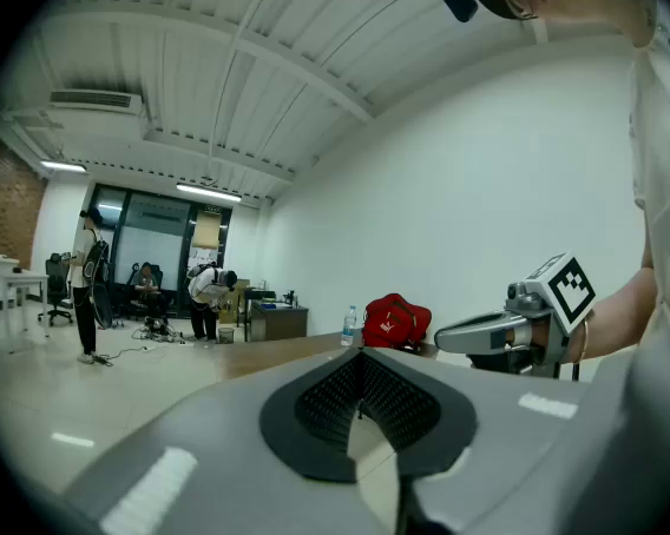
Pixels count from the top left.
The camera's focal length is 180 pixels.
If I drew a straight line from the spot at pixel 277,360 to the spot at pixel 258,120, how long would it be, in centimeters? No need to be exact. about 255cm
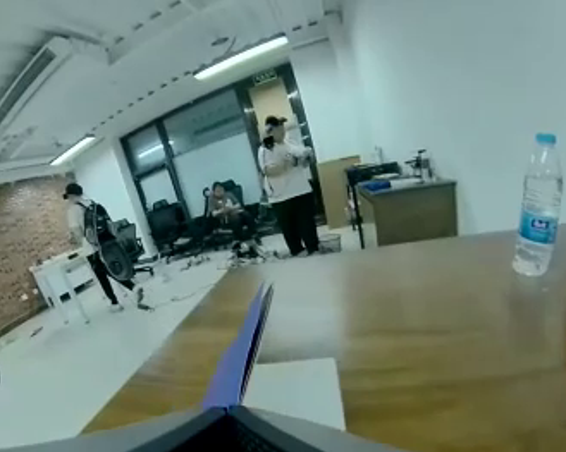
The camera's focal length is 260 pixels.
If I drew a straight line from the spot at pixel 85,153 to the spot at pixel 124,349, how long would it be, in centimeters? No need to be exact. about 461cm
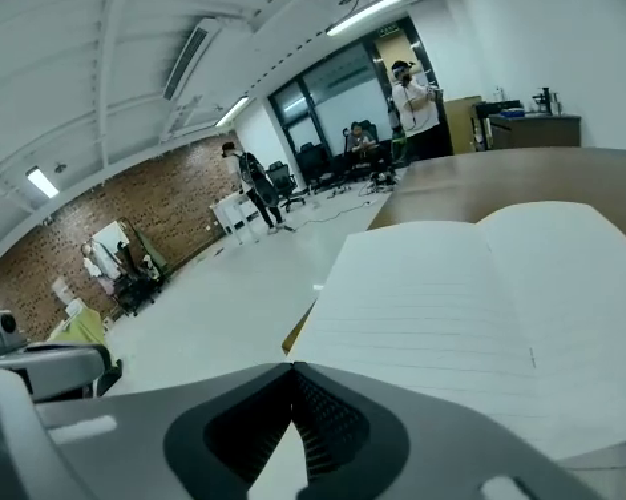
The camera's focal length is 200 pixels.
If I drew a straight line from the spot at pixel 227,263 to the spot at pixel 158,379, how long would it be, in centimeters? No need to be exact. about 189cm
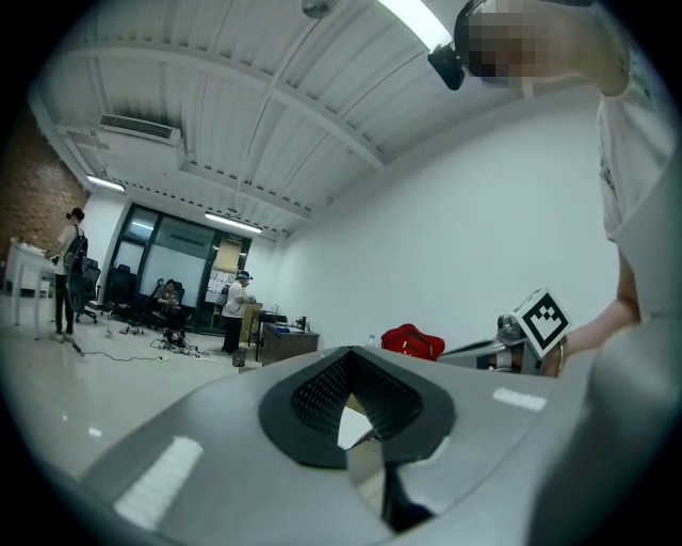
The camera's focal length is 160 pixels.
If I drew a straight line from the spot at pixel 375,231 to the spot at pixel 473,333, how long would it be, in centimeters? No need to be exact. about 120cm
